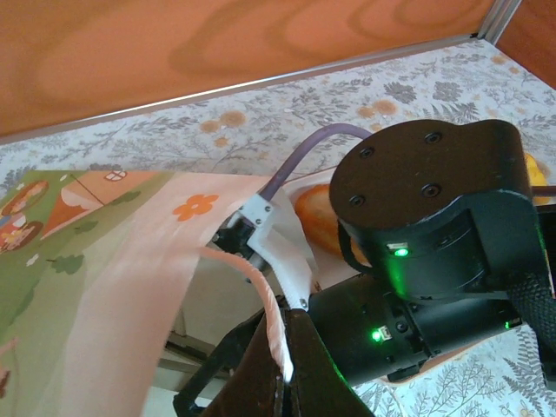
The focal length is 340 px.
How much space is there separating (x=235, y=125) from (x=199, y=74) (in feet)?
0.416

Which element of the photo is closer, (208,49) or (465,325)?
(465,325)

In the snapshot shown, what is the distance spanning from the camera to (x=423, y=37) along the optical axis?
2.389ft

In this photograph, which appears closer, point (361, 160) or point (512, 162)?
point (512, 162)

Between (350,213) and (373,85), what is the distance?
1.818 feet

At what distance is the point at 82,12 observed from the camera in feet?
1.448

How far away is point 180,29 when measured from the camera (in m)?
0.510

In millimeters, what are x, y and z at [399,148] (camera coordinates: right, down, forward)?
(49, -24, 136)

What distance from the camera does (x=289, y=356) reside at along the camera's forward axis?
0.067 meters

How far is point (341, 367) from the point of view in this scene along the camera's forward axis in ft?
0.585

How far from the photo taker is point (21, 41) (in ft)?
1.433

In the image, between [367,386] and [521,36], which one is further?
[521,36]

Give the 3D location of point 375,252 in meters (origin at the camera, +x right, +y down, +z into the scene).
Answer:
(0.036, 0.017, 0.126)

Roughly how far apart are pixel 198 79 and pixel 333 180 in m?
0.511

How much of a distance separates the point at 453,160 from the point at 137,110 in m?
0.535

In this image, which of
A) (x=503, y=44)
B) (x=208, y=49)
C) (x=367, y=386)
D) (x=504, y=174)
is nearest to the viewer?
(x=504, y=174)

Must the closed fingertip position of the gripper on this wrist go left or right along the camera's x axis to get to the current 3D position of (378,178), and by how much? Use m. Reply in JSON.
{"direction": "right", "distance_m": 0.037}

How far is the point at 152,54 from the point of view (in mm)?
519

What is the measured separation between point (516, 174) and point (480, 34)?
2.867ft

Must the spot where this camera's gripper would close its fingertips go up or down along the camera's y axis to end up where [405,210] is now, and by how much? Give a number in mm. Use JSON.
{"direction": "up", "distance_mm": 32}

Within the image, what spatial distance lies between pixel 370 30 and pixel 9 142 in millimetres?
647

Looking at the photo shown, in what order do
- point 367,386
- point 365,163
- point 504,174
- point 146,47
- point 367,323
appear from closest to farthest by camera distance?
1. point 504,174
2. point 365,163
3. point 367,323
4. point 367,386
5. point 146,47

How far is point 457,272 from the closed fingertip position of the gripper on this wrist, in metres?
0.072

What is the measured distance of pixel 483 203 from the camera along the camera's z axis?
0.346 ft

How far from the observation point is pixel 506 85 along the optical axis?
639 mm

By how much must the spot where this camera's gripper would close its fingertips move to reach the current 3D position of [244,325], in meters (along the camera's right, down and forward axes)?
(-0.020, 0.030, 0.085)

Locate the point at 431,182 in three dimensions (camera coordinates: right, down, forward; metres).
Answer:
(0.053, -0.009, 0.117)
